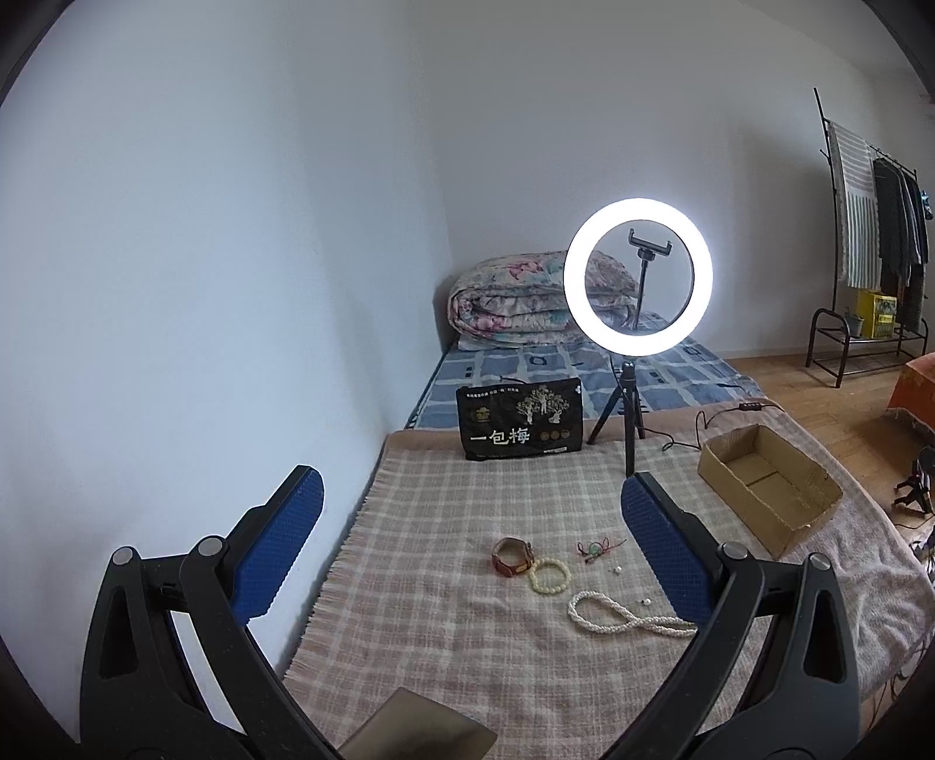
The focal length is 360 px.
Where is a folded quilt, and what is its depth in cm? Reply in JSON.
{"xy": [515, 298], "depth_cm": 128.5}
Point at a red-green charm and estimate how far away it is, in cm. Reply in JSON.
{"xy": [595, 548], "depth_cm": 43.8}
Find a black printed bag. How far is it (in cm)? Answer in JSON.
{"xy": [522, 421], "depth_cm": 66.1}
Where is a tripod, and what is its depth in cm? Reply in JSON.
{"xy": [629, 409], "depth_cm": 58.7}
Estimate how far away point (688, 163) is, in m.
1.382
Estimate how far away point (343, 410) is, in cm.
59.4
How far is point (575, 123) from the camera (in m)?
1.405
